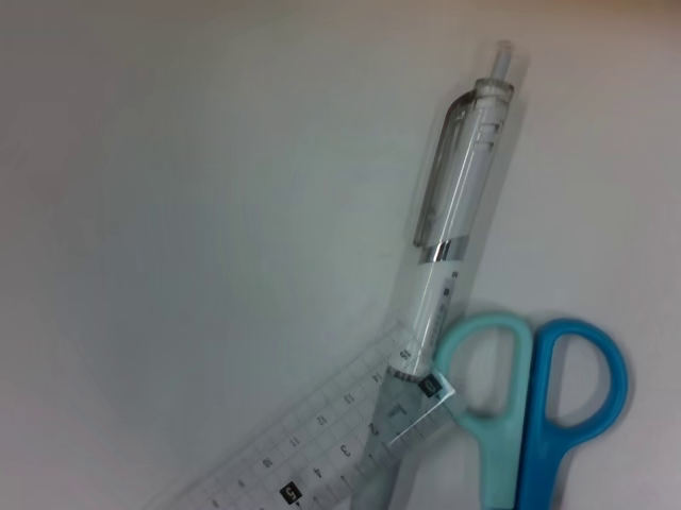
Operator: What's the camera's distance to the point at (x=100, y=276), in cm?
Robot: 19.3 centimetres
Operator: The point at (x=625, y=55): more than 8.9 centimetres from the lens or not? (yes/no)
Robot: yes
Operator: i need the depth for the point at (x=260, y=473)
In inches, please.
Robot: 7.1 inches
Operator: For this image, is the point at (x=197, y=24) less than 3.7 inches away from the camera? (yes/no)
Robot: no
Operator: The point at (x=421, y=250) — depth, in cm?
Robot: 17.8 centimetres
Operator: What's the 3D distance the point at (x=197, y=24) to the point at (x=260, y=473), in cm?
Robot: 13.0 centimetres
